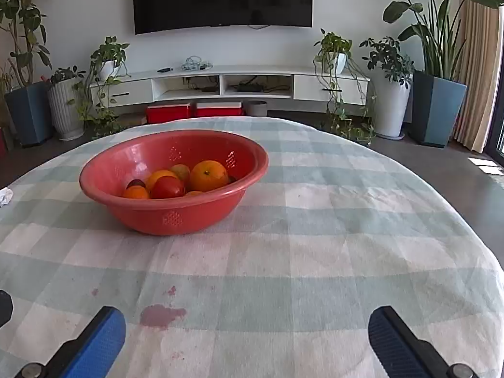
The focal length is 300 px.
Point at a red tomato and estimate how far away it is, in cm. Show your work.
Location: (168, 186)
Edge pixels: (152, 187), (184, 186)
Apparent span = sqrt((184 - 152)^2 + (187 - 186)^2) = 32 px
Physical span ≈ 3.2 cm
Distance from the camera = focal length * physical span / apparent span = 300 * 3.2 / 32 = 30.0 cm
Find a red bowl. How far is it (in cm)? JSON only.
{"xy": [109, 171], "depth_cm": 30.9}
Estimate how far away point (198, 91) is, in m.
2.03
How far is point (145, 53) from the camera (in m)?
1.95
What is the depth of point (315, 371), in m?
0.17
